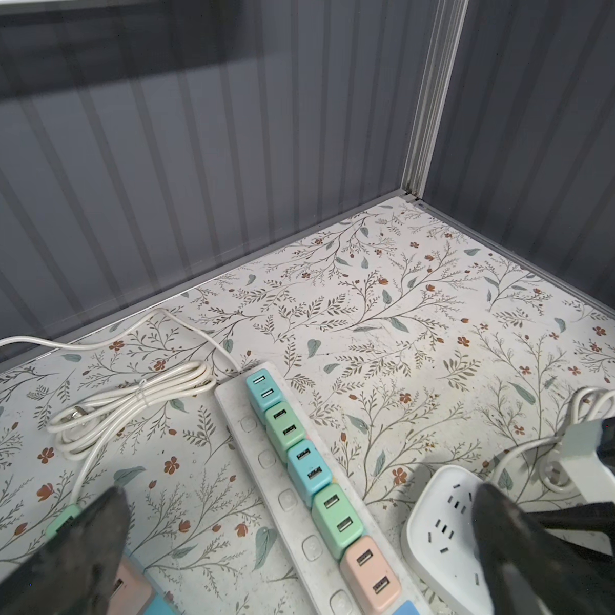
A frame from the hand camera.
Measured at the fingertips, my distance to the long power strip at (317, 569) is 10 in.
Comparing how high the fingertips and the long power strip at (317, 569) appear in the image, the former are higher.
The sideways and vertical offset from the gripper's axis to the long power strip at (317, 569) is 1 in right and 9 in down.
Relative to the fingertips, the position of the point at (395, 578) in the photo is lower.
